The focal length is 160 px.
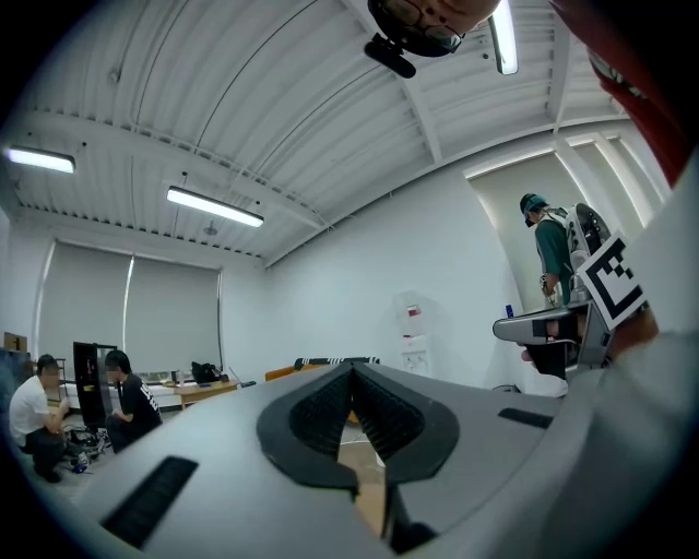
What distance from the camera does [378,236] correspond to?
6.982 feet

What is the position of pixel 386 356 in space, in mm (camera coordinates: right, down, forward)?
(430, 902, 1871)

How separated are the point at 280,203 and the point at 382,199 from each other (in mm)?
1383

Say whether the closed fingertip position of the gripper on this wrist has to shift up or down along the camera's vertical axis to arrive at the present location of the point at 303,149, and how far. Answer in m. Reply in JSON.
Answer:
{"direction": "up", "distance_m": 1.473}

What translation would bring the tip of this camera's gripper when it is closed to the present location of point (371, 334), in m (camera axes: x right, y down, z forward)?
(0.263, 0.613, 1.907)

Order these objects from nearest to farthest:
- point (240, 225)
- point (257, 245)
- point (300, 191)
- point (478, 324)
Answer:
point (478, 324) < point (300, 191) < point (240, 225) < point (257, 245)

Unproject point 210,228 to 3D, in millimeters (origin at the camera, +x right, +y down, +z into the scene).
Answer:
(-2486, -946, 2348)

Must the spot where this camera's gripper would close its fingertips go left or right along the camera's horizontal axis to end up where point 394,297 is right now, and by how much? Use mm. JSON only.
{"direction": "right", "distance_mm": 458}

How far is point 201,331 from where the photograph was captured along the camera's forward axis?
7.443 ft

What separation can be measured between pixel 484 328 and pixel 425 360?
2.262 ft

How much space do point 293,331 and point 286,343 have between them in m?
0.323

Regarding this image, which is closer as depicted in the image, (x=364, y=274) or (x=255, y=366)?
(x=364, y=274)

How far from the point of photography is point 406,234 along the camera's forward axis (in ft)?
6.286

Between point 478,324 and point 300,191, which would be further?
point 300,191

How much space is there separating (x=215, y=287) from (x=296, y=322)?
1.717 metres

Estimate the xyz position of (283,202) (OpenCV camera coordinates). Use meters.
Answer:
(-0.870, -1.035, 1.947)

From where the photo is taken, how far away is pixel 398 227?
198.7 cm

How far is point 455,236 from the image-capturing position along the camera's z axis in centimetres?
159.5

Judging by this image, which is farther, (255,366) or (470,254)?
(255,366)

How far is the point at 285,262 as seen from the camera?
10.546 ft

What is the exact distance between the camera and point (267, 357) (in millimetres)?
2982

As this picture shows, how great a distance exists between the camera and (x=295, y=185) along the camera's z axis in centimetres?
194.1

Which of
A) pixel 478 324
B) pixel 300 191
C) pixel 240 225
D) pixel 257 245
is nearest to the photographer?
pixel 478 324

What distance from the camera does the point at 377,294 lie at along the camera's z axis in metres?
2.048

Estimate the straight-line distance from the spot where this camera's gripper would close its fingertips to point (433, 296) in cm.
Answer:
180.1

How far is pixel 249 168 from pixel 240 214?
55.3 cm

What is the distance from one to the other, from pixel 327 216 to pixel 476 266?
2.132 m
